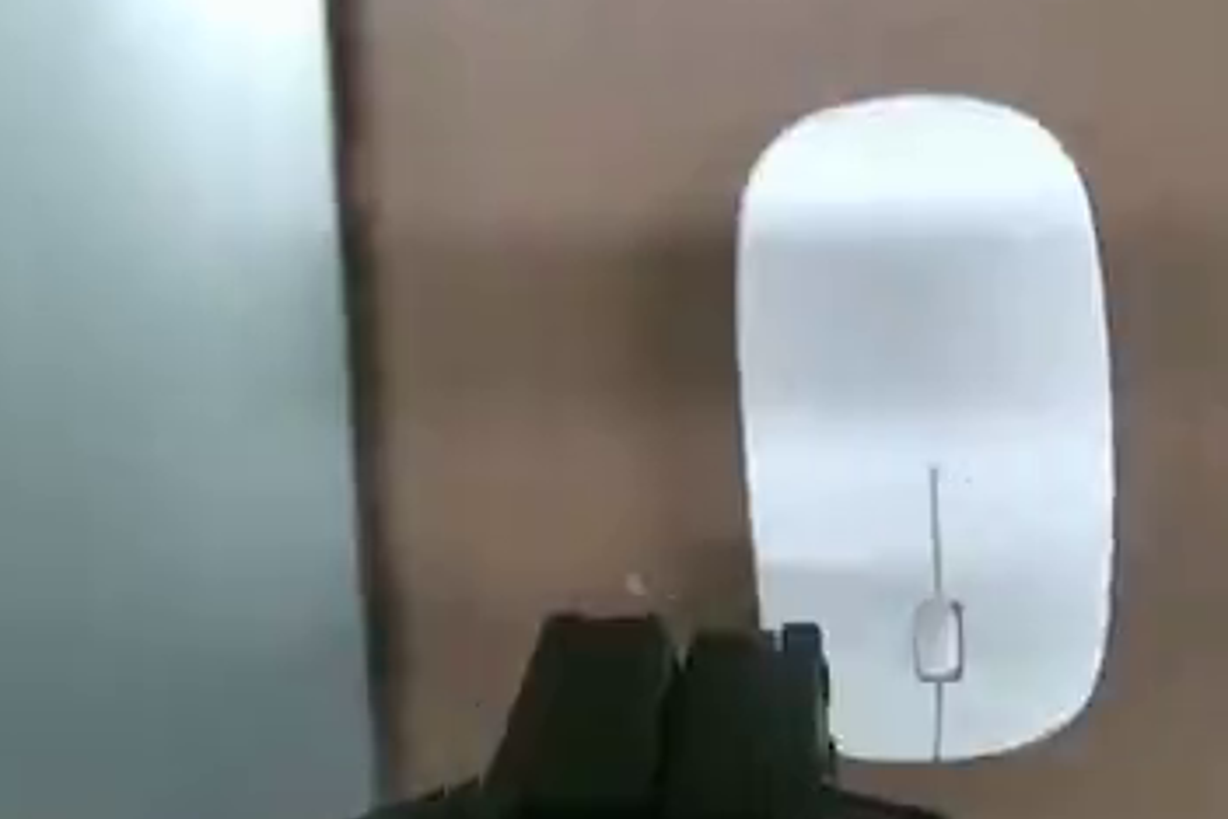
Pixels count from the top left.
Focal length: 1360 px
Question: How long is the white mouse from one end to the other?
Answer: Approx. 4.3 in.

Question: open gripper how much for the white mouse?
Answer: Approx. 2.3 in.

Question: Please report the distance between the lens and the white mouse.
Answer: Approx. 8.4 in.

